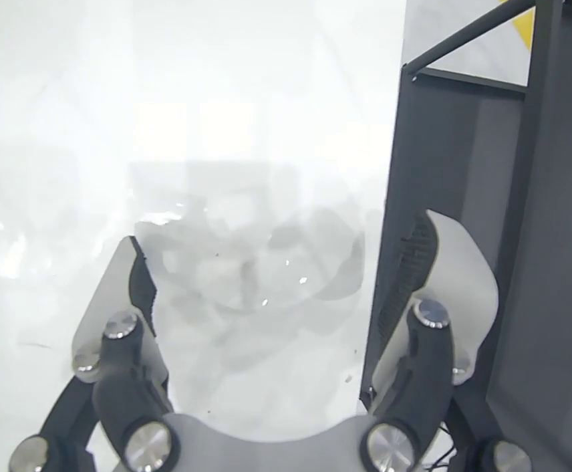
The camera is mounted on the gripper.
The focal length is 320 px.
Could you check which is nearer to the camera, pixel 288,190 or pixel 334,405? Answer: pixel 288,190
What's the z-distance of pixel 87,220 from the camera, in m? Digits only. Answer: 0.121
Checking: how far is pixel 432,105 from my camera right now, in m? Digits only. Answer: 0.702
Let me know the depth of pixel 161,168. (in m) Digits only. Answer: 0.121
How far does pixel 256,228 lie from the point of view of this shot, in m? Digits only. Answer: 0.133
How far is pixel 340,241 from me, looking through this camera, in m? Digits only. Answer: 0.140
